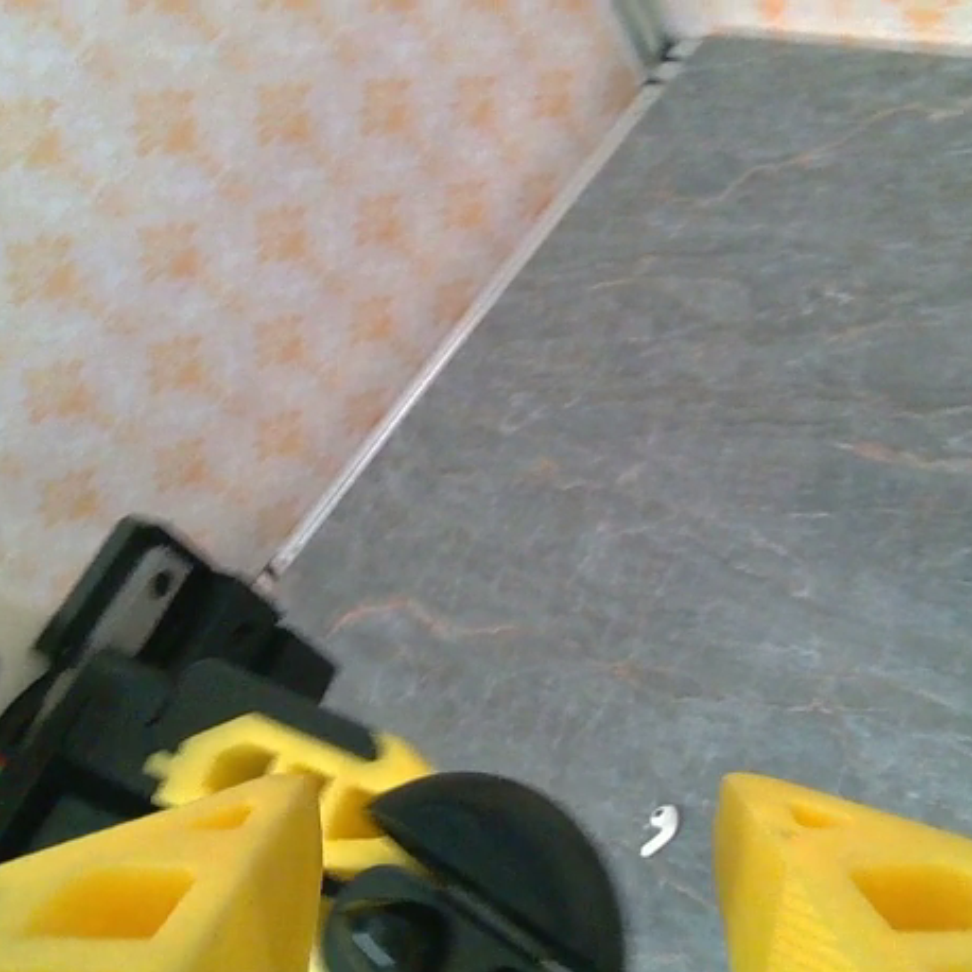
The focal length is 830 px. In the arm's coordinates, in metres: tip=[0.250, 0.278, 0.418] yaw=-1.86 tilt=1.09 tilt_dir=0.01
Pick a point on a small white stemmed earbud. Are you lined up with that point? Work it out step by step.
Small white stemmed earbud: pixel (665, 820)
Going straight down, the gripper lands at: (625, 849)
Offset right in the picture: about -0.132 m, ignoring height (the point only appears right of the landing spot because of the viewpoint)
Offset up in the picture: about 0.076 m
Picture right, in the arm's axes = (cos(yaw), sin(yaw)) = (cos(-1.86), sin(-1.86)) = (-0.285, -0.958)
Picture up, in the arm's axes = (-sin(yaw), cos(yaw)) = (0.958, -0.285)
Move = offset right * picture right + offset up * picture up = -0.132 * (-0.285, -0.958) + 0.076 * (0.958, -0.285) = (0.110, 0.105) m
Target = tip + move = (0.250, 0.278) + (0.110, 0.105) = (0.360, 0.383) m
Distance to move = sqrt(0.110^2 + 0.105^2) = 0.152 m
Lined up (within 0.02 m)? 0.152 >= 0.02, so no
